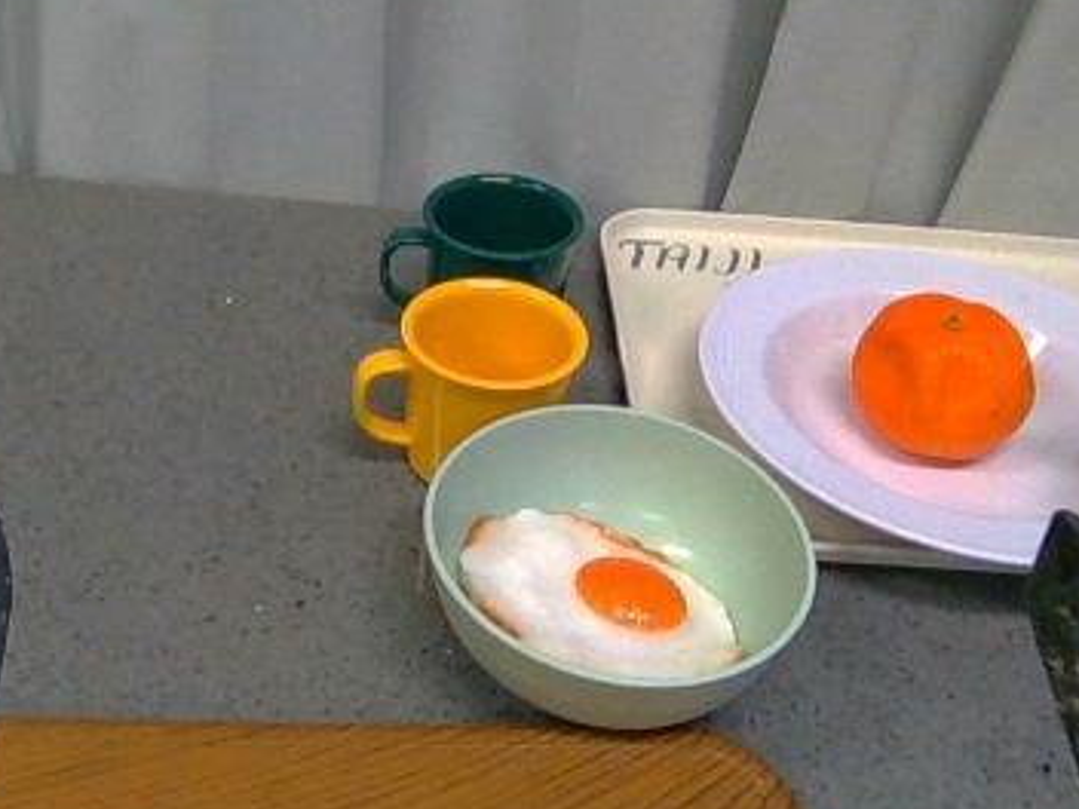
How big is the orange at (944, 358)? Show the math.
True size ≈ 7.3 cm
Edges: (944, 295), (944, 461)
Size in the image = 461 − 295 = 166 px
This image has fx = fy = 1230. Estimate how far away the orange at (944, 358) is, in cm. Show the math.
Depth = focal length × true size / size in the image = 1230 × 7.3 / 166 = 54.1 cm
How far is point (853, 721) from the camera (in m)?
0.433
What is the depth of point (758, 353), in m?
0.573
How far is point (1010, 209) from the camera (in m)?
0.684
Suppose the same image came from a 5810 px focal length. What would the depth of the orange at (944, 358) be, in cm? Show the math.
Depth = focal length × true size / size in the image = 5810 × 7.3 / 166 = 255.5 cm
